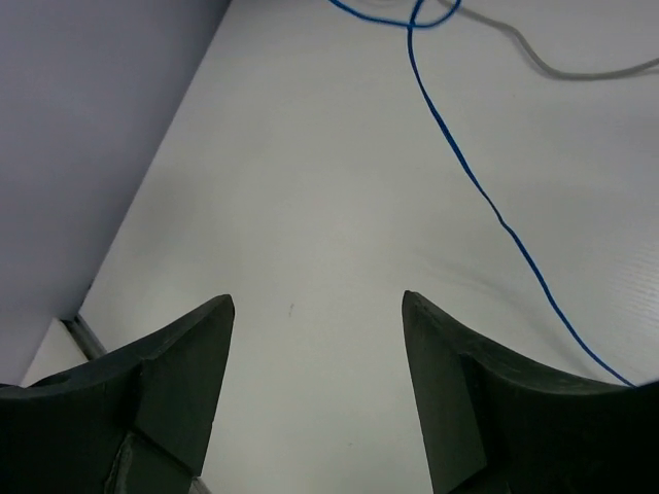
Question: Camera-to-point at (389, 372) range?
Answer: I'd estimate 30.7 centimetres.

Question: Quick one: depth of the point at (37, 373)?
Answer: 66.0 centimetres.

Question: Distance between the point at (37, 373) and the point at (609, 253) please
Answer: About 79.8 centimetres apart.

